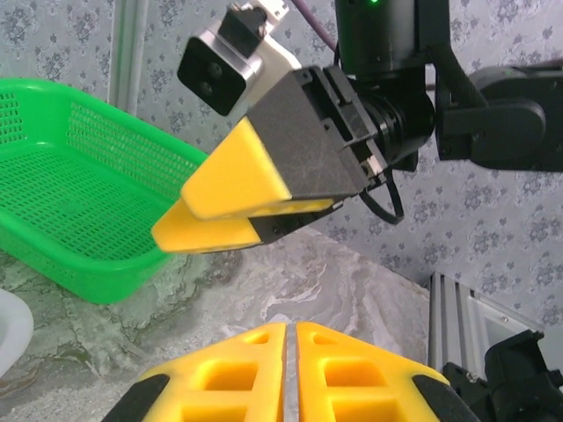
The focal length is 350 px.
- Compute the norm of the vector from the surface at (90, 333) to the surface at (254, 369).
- 34.5 cm
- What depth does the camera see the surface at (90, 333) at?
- 34.2 cm
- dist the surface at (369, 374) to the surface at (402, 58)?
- 19.8 cm
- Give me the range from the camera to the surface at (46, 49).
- 54.9 cm
